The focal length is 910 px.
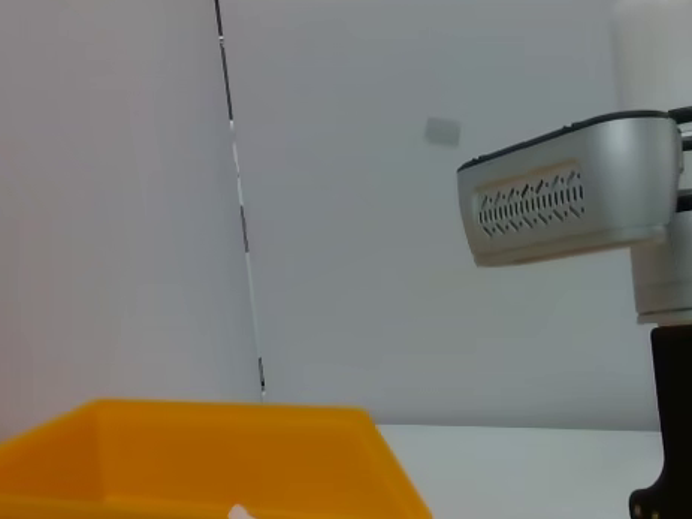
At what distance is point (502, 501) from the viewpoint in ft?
2.062

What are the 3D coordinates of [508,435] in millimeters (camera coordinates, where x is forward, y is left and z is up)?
(756, -137, -148)

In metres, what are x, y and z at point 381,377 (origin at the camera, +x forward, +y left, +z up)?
(0.830, -0.033, -0.109)

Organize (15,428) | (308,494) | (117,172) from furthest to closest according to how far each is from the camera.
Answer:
(117,172) → (15,428) → (308,494)

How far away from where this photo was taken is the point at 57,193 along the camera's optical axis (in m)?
0.621

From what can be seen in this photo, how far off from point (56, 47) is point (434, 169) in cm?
31.8

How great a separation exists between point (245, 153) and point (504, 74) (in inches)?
9.72

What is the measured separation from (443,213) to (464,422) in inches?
7.43

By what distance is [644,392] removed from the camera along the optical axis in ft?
2.462

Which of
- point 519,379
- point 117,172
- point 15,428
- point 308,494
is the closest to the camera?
point 308,494

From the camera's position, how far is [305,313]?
0.849 m

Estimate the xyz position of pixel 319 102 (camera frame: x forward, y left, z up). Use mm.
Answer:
(813, 24, 139)

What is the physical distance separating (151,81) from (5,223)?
0.207m

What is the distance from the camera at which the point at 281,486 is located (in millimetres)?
500

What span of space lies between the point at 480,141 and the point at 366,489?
1.241ft

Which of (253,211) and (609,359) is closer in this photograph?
(609,359)

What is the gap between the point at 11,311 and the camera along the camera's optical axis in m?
0.575

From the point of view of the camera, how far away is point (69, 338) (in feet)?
2.042

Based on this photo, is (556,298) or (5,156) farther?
(556,298)

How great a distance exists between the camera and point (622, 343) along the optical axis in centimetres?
75.2

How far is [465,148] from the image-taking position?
0.773m

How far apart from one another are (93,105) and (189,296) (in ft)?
0.592

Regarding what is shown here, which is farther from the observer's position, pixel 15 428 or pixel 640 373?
pixel 640 373
